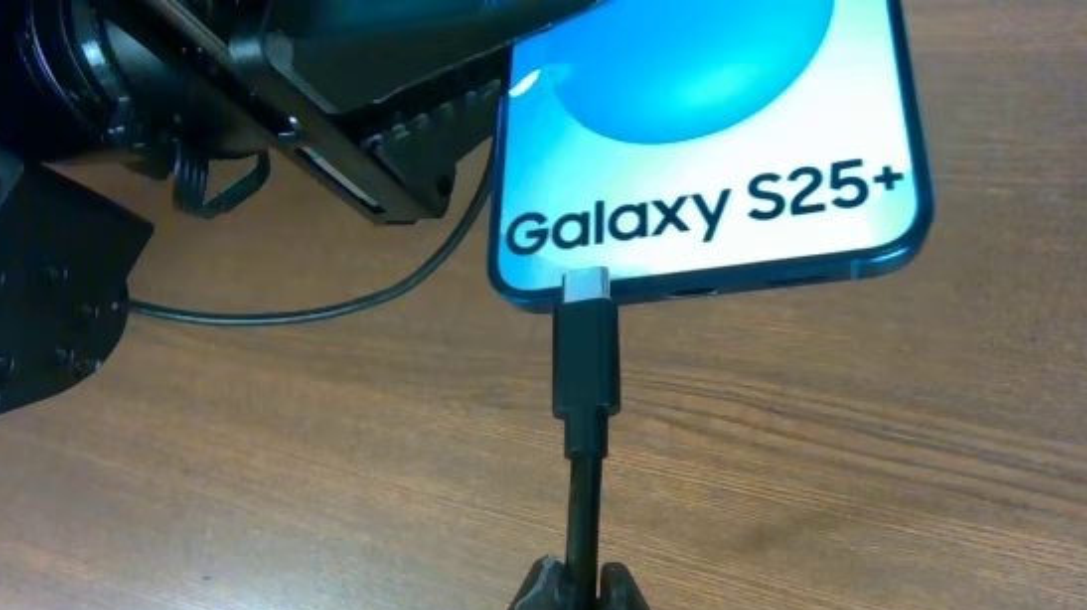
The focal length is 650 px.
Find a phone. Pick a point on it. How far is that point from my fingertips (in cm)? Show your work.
Where the fingertips would meet: pixel (589, 592), depth ≈ 9.5 cm
Phone: pixel (712, 152), depth ≈ 11.4 cm
Ahead = object depth - fingertip depth = 11.4 - 9.5 = 1.9 cm
Right of the fingertips ≈ 2.2 cm
Down from the fingertips ≈ -7.1 cm
Distance = √(ahead² + right² + down²) = √(1.9² + 2.2² + (-7.1)²) = 7.7 cm
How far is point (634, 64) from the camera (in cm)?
12.4
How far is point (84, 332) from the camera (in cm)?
19.1
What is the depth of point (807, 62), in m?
0.113
